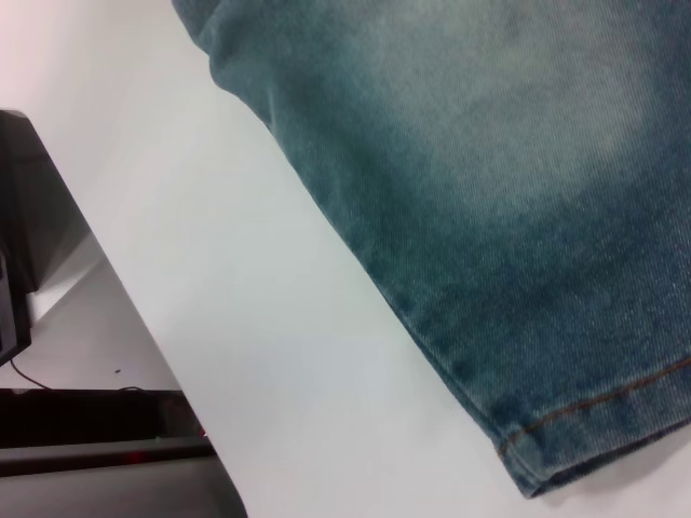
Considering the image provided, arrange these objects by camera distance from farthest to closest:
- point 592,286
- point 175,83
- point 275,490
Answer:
point 175,83 → point 275,490 → point 592,286

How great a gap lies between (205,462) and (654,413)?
1.870 ft

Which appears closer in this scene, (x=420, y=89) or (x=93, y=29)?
(x=420, y=89)

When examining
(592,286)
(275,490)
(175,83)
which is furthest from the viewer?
(175,83)

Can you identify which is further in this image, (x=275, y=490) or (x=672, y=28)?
(x=275, y=490)

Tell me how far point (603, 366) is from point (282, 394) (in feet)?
0.449

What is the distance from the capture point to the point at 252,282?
1.019 feet

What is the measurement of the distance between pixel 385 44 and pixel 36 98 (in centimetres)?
27.3

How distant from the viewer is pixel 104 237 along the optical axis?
1.235 feet

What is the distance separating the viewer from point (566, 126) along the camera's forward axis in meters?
0.240

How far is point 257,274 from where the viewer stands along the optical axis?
309mm

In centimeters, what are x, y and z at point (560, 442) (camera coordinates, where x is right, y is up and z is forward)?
(6.8, -6.0, 21.7)

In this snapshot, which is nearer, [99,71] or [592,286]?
[592,286]

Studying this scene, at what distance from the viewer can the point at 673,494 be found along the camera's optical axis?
0.672 ft

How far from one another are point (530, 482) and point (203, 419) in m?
0.160

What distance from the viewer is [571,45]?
245 mm

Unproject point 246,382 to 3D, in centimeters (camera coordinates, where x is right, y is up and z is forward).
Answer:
(-4.9, -5.6, 30.2)

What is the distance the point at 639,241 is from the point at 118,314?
0.702 meters

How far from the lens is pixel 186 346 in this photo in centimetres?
32.6

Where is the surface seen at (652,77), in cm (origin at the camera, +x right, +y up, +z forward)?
(10.3, 6.3, 22.8)

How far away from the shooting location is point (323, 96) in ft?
0.974

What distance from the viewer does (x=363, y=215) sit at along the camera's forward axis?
0.272 meters

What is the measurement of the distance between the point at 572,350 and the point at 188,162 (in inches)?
8.71
